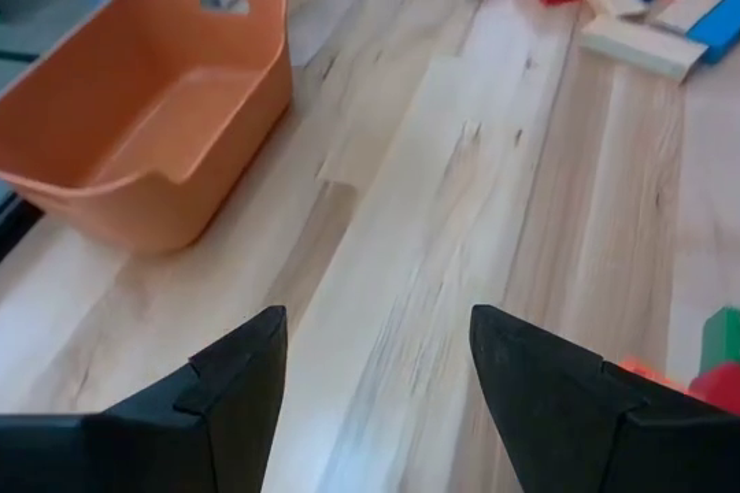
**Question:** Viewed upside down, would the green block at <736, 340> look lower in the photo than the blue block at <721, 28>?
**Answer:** no

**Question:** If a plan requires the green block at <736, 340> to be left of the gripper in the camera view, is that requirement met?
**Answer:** no

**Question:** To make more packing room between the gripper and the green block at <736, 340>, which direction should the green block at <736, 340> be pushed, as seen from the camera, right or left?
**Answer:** right

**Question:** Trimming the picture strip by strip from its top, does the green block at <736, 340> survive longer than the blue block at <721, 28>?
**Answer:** yes

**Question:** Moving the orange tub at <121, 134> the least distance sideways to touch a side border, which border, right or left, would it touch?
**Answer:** left

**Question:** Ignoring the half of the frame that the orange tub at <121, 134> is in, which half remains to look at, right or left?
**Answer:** right

